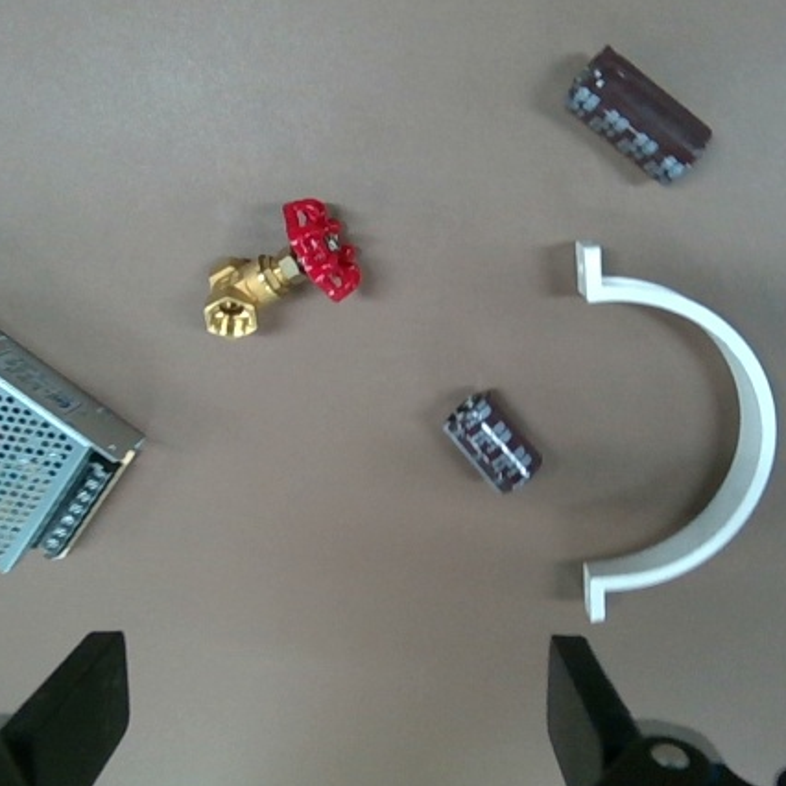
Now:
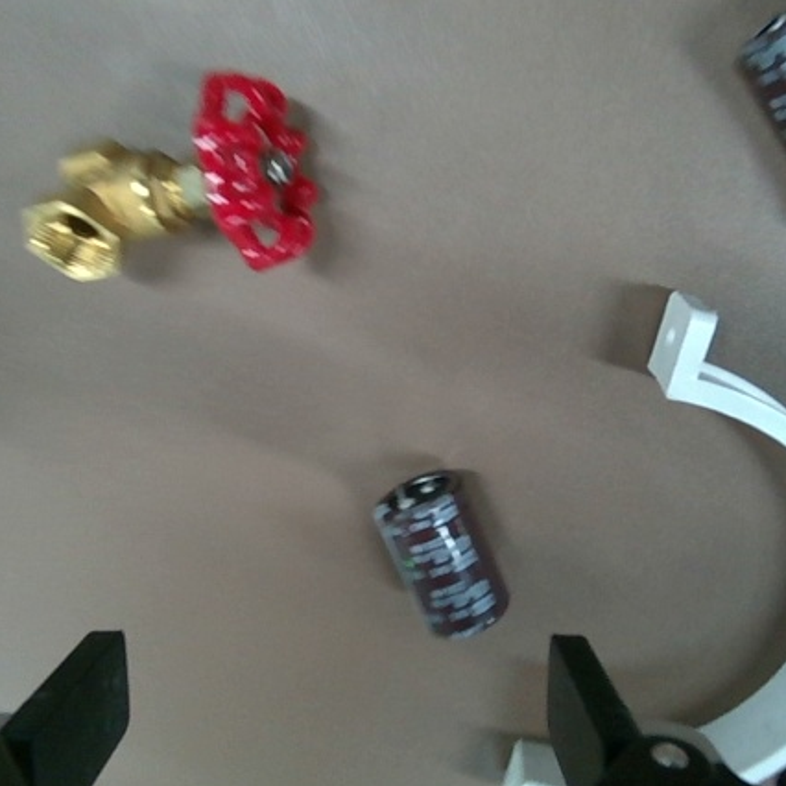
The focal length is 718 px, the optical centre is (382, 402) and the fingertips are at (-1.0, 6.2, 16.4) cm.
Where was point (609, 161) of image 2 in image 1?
[515, 181]
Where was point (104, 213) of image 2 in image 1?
[243, 296]
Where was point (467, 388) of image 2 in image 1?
[476, 337]
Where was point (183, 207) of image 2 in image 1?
[285, 280]
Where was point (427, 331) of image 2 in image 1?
[441, 311]
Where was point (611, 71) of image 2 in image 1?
[499, 132]
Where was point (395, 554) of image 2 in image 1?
[462, 447]
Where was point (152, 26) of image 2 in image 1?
[235, 188]
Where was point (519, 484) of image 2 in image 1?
[526, 387]
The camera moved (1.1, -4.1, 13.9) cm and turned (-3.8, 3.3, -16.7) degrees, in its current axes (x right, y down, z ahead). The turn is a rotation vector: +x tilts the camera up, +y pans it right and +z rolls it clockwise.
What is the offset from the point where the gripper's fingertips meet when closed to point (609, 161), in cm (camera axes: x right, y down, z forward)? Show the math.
Same point in image 1: (515, 181)
Lens distortion: small
With the camera's turn undone = (515, 181) rotated by (3.8, -3.3, 16.7) degrees = (541, 174)
Shift in x = 541 - 609 = -68 px
Pixels from centre = 541 - 382 = 159 px
Depth = (focal length * move right - pixels from centre * move ahead) / shift = (718 * 1.1 - 159 * 13.9) / (-68) = (789.8 - 2210.1) / (-68) = -1420.3 / (-68) = 20.9 cm
Right of the camera = (x - centre x) * depth / focal length = (609 - 382) * 20.9 / 718 = 6.6 cm
Down from the camera = (y - centre y) * depth / focal length = (161 - 402) * 20.9 / 718 = -7.0 cm
Offset = (right, down, depth) - fingertips = (6.6, -7.0, 20.9) - (-1.0, 6.2, 16.4) = (7.6, -13.2, 4.5) cm
Between the fingers? no
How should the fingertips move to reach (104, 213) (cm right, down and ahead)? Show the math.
Same point in image 1: (243, 296)
Lens distortion: small
With the camera's turn undone = (243, 296) rotated by (3.8, -3.3, 16.7) degrees = (242, 203)
Shift in x = 242 - 104 = 138 px
Pixels from centre = 242 - 382 = -140 px
Depth = (focal length * move right - pixels from centre * move ahead) / shift = (718 * 1.1 - (-140) * 13.9) / 138 = (789.8 - (-1946)) / 138 = 2735.8 / 138 = 19.8 cm
Right of the camera = (x - centre x) * depth / focal length = (104 - 382) * 19.8 / 718 = -7.7 cm
Down from the camera = (y - centre y) * depth / focal length = (213 - 402) * 19.8 / 718 = -5.2 cm
Offset = (right, down, depth) - fingertips = (-7.7, -5.2, 19.8) - (-1.0, 6.2, 16.4) = (-6.7, -11.4, 3.4) cm
Between the fingers? no
